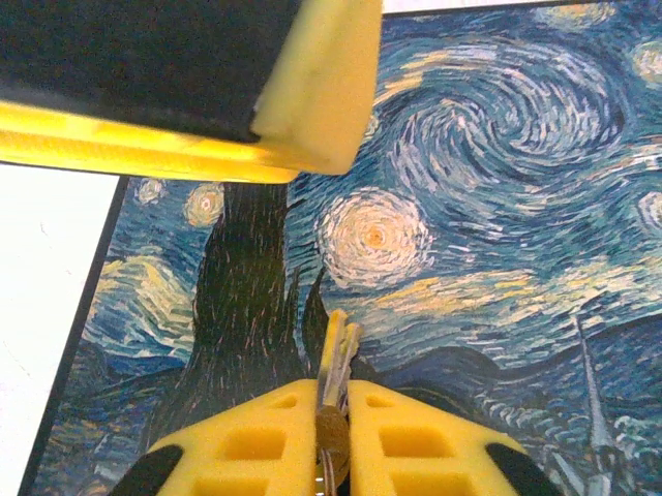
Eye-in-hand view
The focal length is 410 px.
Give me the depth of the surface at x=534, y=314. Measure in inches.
4.0 in
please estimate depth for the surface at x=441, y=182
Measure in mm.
120 mm
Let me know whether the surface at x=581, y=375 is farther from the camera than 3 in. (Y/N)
Y
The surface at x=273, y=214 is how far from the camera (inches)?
4.9 in
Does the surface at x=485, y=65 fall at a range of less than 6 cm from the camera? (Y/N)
N
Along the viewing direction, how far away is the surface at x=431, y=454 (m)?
0.072 m
